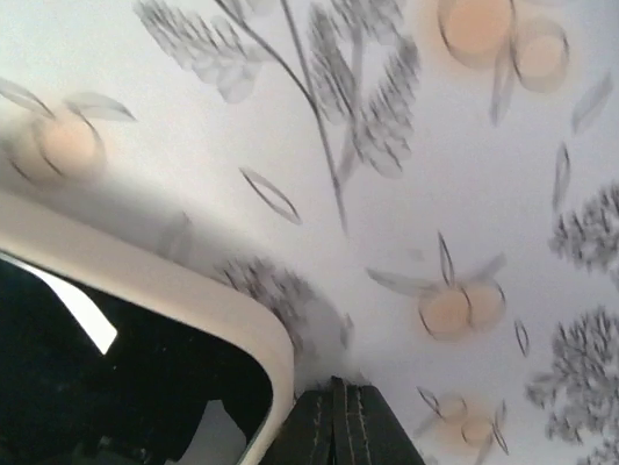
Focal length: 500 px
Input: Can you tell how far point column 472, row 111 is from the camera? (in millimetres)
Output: 73mm.
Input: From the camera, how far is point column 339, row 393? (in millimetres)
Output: 89mm.
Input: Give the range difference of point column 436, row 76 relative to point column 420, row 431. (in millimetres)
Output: -28mm.
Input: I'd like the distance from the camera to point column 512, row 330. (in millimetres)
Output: 89mm.
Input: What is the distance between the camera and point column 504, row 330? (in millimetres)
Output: 89mm.
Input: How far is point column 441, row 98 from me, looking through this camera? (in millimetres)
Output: 72mm.
